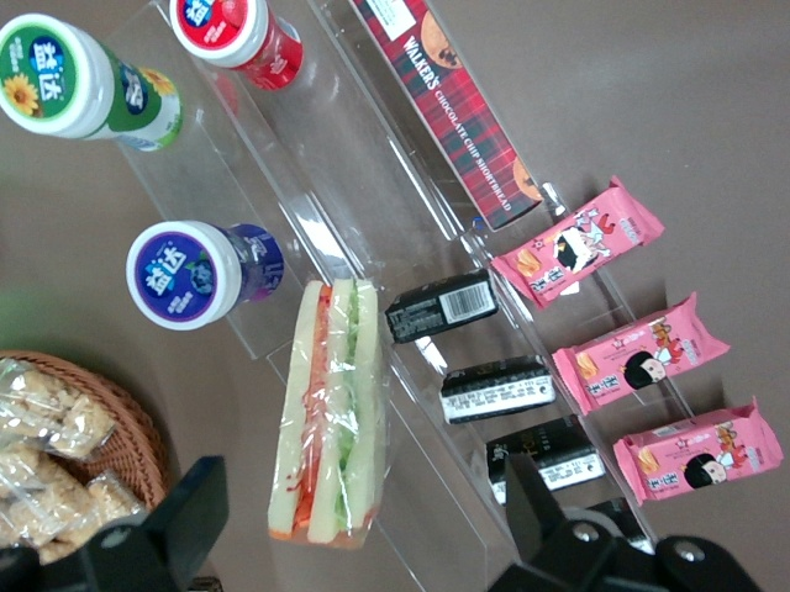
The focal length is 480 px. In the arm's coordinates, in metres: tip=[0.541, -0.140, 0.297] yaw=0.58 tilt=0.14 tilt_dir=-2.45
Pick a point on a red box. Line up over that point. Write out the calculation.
Red box: at (448, 107)
Going straight down, the gripper lands at: (422, 340)
Error right in the image ≈ 0.018 m
Error up in the image ≈ 0.155 m
Image right, in the arm's axes = (cos(yaw), sin(yaw)) = (cos(0.58), sin(0.58)) = (0.836, 0.548)
Image up, in the arm's axes = (-sin(yaw), cos(yaw)) = (-0.548, 0.836)
Move = error right × image right + error up × image up = 0.018 × (0.836, 0.548) + 0.155 × (-0.548, 0.836) = (-0.070, 0.139) m
Goal = tip + move = (0.541, -0.140) + (-0.070, 0.139) = (0.471, -0.001) m
Distance to move = √((-0.070)² + 0.139²) = 0.156 m
Lined up before moving (within 0.02 m)? 0.156 ≥ 0.02, so no
